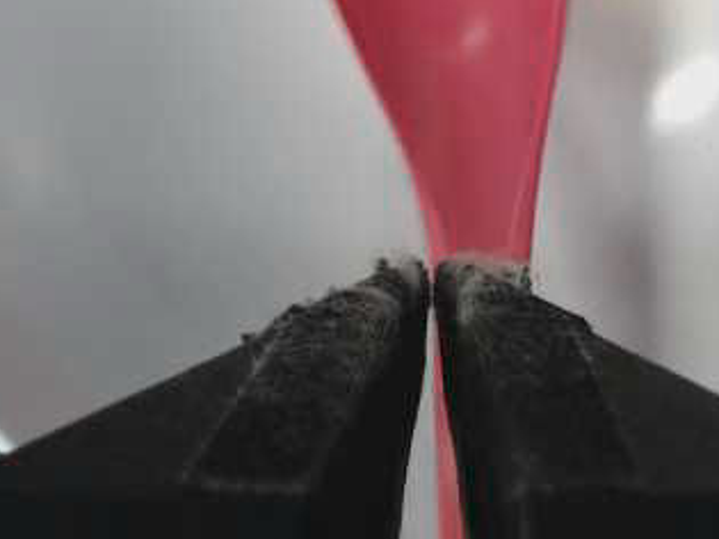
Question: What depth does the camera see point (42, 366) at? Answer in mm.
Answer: The image puts point (42, 366) at a depth of 215 mm.

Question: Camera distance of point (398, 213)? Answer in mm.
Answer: As far as I can tell, point (398, 213) is 236 mm from the camera.

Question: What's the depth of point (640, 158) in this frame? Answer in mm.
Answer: Measured from the camera, point (640, 158) is 225 mm away.

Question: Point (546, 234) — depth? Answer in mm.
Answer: Point (546, 234) lies at roughly 230 mm from the camera.

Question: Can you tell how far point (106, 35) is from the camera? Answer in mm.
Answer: The distance between the camera and point (106, 35) comes out to 227 mm.

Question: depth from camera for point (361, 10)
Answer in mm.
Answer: The camera is separated from point (361, 10) by 208 mm.

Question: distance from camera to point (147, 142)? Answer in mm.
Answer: Along the camera's viewing axis, point (147, 142) is 233 mm out.

